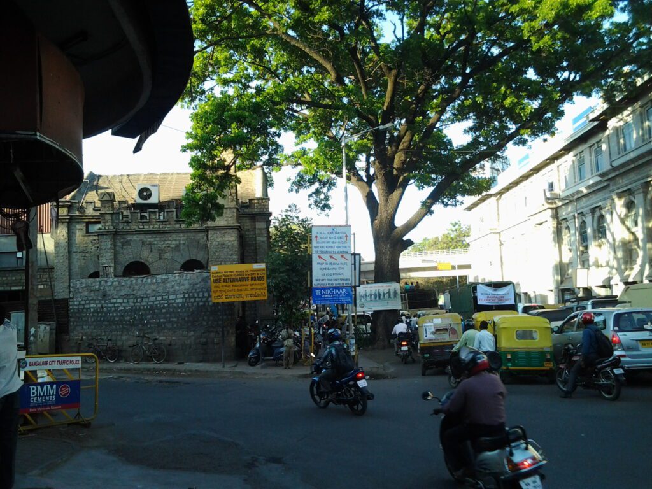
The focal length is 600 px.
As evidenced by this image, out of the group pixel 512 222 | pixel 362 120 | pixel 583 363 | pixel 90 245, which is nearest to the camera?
pixel 583 363

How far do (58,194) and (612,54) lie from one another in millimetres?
18879

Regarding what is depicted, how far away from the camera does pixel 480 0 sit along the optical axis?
20.0 metres

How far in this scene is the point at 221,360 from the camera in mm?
22781

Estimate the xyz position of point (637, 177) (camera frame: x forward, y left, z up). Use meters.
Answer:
(35.09, -18.29, 3.91)

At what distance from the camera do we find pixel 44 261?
33281 millimetres

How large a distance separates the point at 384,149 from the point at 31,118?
20.8m

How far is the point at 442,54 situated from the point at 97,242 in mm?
19711

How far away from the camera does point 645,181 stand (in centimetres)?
3409

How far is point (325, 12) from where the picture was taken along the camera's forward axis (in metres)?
20.2

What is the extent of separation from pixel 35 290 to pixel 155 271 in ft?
69.6

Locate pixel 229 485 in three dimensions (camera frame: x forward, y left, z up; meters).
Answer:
(6.56, 1.06, -2.64)

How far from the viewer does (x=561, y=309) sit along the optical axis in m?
23.4

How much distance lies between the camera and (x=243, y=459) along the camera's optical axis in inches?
302

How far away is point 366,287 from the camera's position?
86.8 ft

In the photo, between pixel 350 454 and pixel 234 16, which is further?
pixel 234 16

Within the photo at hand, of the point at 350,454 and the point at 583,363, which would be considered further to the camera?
the point at 583,363

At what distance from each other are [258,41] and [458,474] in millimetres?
20552

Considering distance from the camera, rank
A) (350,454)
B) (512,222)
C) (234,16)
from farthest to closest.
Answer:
(512,222) > (234,16) > (350,454)

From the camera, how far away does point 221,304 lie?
2208 centimetres

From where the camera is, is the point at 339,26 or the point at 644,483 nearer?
the point at 644,483

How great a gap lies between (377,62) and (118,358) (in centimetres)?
1524

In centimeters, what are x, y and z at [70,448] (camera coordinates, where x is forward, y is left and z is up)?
(805, 344, -275)
